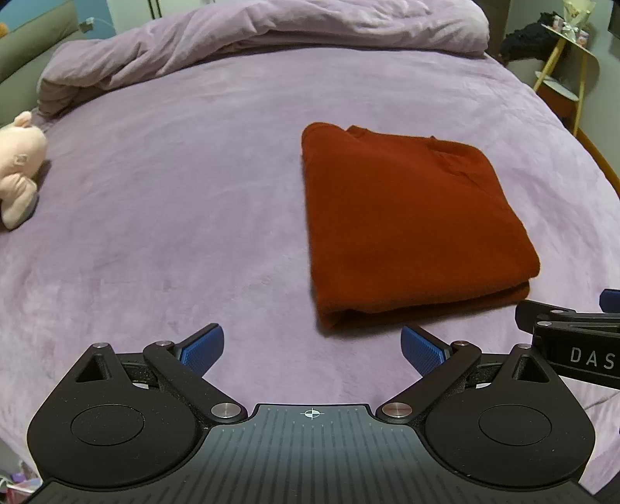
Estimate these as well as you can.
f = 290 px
What distance is the point at (75, 262) from the camera at?
[A] 85.8 centimeters
[B] 42.8 centimeters
[C] 30.2 centimeters
[D] 60.6 centimeters
C
Which one is closer to the lens, the point at (129, 212) or the point at (555, 321), in this image?
[A] the point at (129, 212)
[B] the point at (555, 321)
B
how far is it the point at (372, 208) to the point at (114, 298)
[A] 12.2 centimeters
[B] 29.1 centimeters
[C] 18.8 centimeters
B
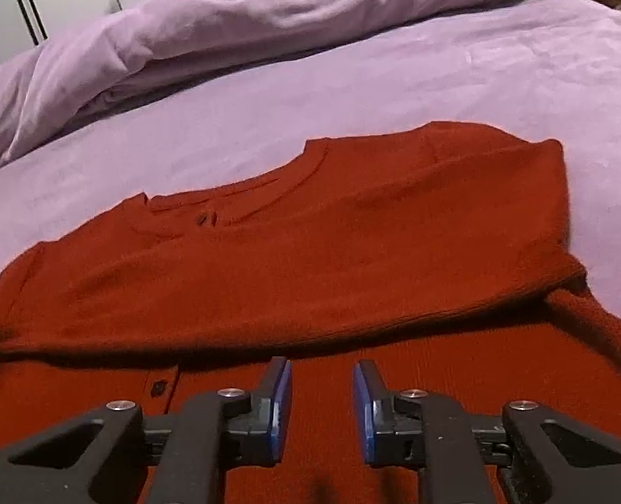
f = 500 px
What distance is the point at (176, 357) from the camera at?
[A] 26.5 centimeters
[B] 13.2 centimeters
A
Which one is closer to the lens, the point at (92, 323) or the point at (579, 347), in this image?
[A] the point at (92, 323)
[B] the point at (579, 347)
B
how far is it the point at (345, 297) to the point at (92, 323)
[A] 26.7 centimeters
[B] 67.9 centimeters
[C] 42.6 centimeters
[D] 16.8 centimeters
D
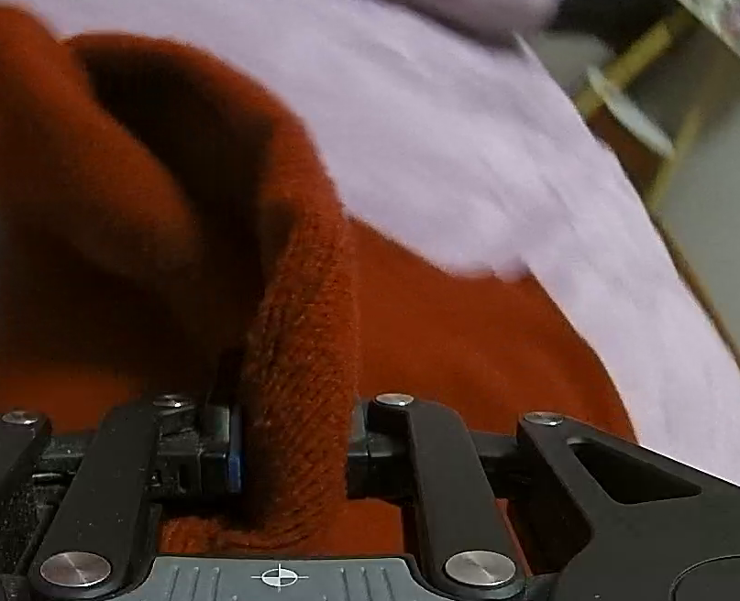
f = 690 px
What distance is the point at (502, 555) from the camera at?
[A] 7.0 centimeters
[B] 11.9 centimeters
A
Which one is closer to the lens, the point at (544, 147) or the point at (126, 478), in this image?
[A] the point at (126, 478)
[B] the point at (544, 147)
A
how far is it the point at (93, 513) to the point at (112, 469)
Give it in centimeters.
1.1 centimeters.
